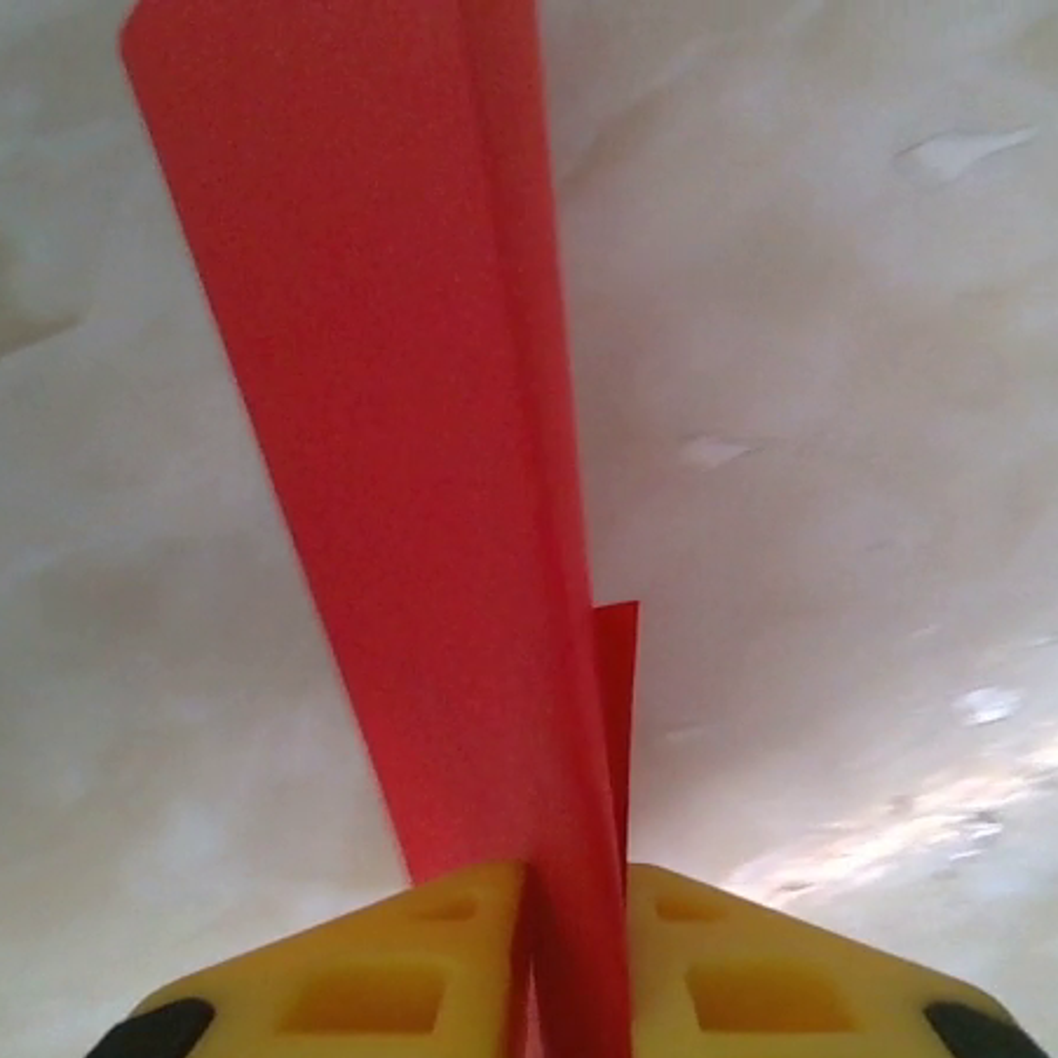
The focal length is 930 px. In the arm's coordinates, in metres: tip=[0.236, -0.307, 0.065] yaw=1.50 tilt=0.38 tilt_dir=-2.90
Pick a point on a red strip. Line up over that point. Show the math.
Red strip: at (343, 141)
Going straight down, the gripper lands at: (607, 755)
Offset right in the image: about -0.041 m
Offset up in the image: about 0.094 m
Image right, in the arm's axes = (cos(yaw), sin(yaw)) = (cos(1.50), sin(1.50)) = (0.071, 0.997)
Image up, in the arm's axes = (-sin(yaw), cos(yaw)) = (-0.997, 0.071)
Move = offset right * image right + offset up * image up = -0.041 * (0.071, 0.997) + 0.094 * (-0.997, 0.071) = (-0.097, -0.034) m
Goal = tip + move = (0.236, -0.307) + (-0.097, -0.034) = (0.139, -0.341) m
Length of the move = sqrt((-0.097)^2 + (-0.034)^2) = 0.103 m
Lined up already (within 0.02 m)? 0.103 >= 0.02, so no
